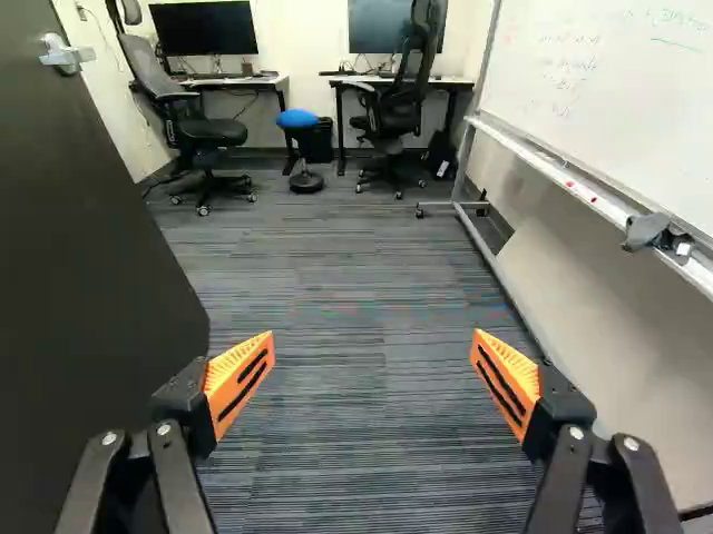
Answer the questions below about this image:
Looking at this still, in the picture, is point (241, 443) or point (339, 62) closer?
point (241, 443)

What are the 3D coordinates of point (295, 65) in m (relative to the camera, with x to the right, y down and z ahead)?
(-0.673, -2.037, 2.504)

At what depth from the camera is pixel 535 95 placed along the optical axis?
104.3 centimetres

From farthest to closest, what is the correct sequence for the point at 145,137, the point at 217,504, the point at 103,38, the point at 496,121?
1. the point at 145,137
2. the point at 103,38
3. the point at 496,121
4. the point at 217,504

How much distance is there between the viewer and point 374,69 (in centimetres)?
249.7

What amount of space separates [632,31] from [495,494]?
1.320 metres

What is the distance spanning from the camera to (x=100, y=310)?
0.493 m

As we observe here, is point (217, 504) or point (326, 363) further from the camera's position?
point (326, 363)

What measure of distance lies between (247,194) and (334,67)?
1524 mm

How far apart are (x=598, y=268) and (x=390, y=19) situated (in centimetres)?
252.7

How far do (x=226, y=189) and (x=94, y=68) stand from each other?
1.168 meters

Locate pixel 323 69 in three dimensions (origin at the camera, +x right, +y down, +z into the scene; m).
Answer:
(-0.412, -2.016, 2.534)

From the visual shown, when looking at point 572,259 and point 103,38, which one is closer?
point 572,259

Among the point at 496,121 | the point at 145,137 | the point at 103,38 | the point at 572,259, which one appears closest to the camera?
the point at 572,259

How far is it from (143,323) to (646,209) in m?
1.269

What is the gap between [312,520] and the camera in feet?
2.372

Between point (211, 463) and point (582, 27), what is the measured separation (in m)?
1.804

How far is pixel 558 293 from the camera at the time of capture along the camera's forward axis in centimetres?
110.3

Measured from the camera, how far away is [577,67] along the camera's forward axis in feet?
2.711

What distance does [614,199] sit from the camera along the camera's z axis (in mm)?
717

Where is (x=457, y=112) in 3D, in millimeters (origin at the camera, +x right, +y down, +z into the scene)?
(901, -1647, 2616)

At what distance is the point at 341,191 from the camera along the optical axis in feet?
7.709

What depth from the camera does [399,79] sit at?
175.4cm
